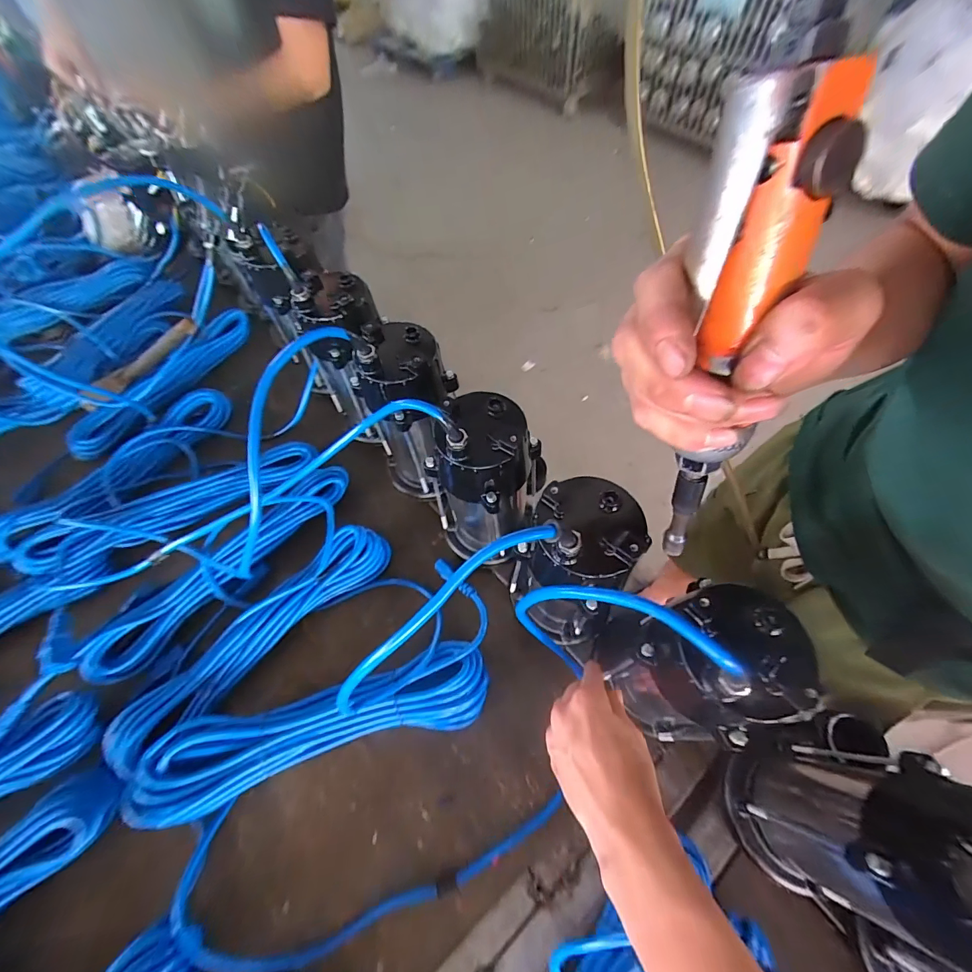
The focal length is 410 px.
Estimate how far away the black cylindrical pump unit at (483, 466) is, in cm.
45.1
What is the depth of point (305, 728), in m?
0.408
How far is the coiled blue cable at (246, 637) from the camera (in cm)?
48.5
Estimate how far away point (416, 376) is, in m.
0.454
